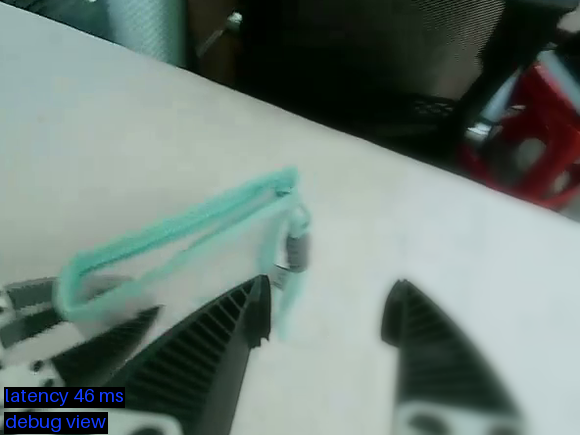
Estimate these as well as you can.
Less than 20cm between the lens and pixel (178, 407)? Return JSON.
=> {"answer": true}
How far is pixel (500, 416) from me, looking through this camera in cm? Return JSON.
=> {"answer_cm": 7.6}
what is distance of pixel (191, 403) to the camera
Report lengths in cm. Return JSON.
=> {"answer_cm": 8.9}
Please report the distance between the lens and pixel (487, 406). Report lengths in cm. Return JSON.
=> {"answer_cm": 8.1}
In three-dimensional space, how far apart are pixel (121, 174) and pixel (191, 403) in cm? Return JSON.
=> {"answer_cm": 38.6}
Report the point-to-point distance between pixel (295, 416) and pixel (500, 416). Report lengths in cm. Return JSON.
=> {"answer_cm": 30.6}
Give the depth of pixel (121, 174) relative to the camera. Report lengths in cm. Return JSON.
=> {"answer_cm": 43.7}
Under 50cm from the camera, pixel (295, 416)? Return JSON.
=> {"answer": true}
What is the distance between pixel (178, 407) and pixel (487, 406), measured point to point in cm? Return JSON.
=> {"answer_cm": 5.8}
